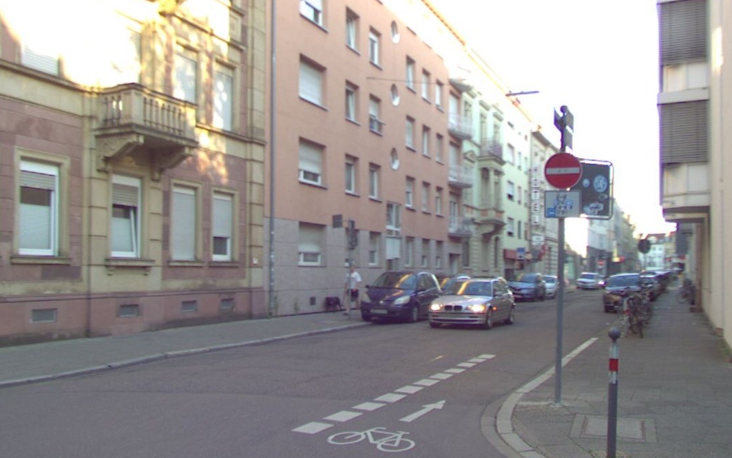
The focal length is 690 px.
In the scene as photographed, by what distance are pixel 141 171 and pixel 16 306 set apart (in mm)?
4395

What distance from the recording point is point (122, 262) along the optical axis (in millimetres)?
14711

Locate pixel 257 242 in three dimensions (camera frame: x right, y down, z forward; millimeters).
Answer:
(-3206, 370, 19998)

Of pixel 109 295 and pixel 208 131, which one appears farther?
pixel 208 131

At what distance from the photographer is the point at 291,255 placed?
21.9 m

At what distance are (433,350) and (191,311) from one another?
6.58 m

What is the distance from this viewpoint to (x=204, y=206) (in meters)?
17.9

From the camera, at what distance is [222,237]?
62.0ft

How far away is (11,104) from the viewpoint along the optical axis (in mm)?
12567

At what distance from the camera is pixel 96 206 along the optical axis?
1422 cm

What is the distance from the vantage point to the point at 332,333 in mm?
18827

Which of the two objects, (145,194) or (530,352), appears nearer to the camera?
(530,352)

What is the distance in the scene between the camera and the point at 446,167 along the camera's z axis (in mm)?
37242

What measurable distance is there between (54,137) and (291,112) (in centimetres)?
970

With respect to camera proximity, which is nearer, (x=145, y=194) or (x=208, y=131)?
(x=145, y=194)

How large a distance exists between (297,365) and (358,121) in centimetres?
1691

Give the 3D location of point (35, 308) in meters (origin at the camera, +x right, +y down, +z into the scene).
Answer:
(-6.35, 1.49, 12.75)

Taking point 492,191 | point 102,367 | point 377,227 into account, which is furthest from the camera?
point 492,191

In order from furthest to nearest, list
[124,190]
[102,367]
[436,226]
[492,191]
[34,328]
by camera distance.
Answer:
[492,191] → [436,226] → [124,190] → [34,328] → [102,367]

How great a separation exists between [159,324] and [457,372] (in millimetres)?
7865

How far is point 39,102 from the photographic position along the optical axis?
1318 centimetres

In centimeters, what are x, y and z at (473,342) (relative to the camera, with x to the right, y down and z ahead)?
(247, 257, 1609)

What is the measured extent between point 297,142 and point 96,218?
9.24 m
